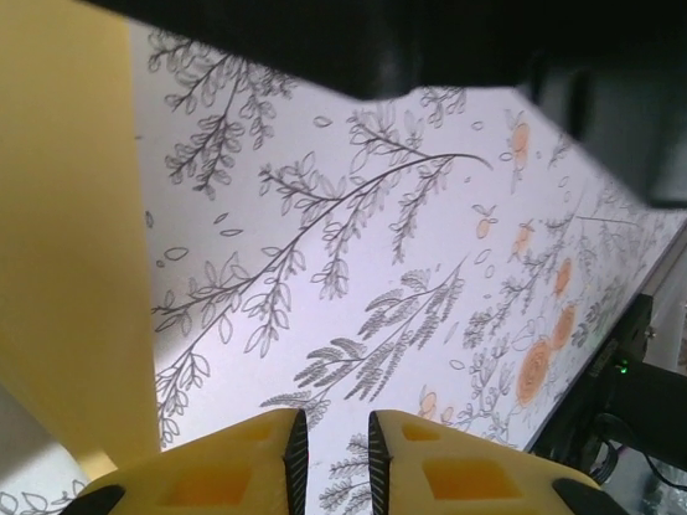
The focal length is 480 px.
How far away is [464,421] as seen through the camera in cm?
22.4

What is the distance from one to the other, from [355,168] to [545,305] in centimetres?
17.4

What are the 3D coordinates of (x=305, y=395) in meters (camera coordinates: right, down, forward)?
(-0.011, 0.040, 0.142)

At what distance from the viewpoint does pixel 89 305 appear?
92 millimetres

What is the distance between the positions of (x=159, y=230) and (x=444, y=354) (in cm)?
13.3

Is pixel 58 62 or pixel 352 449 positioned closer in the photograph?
pixel 58 62

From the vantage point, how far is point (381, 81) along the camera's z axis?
4.6cm

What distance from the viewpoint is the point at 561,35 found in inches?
1.77

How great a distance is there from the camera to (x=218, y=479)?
7.0cm

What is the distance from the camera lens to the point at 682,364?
63.4 cm

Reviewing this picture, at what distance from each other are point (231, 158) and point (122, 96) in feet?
0.087

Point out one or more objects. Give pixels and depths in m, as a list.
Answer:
- paper [27,205]: 0.081 m

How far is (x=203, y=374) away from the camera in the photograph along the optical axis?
11.5 centimetres

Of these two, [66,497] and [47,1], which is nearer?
[47,1]

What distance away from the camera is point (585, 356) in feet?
1.127

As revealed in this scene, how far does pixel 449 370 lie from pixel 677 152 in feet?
0.589

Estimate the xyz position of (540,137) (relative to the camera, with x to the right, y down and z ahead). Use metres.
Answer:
(0.087, -0.053, 0.215)

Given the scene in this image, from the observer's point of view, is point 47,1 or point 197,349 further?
point 197,349
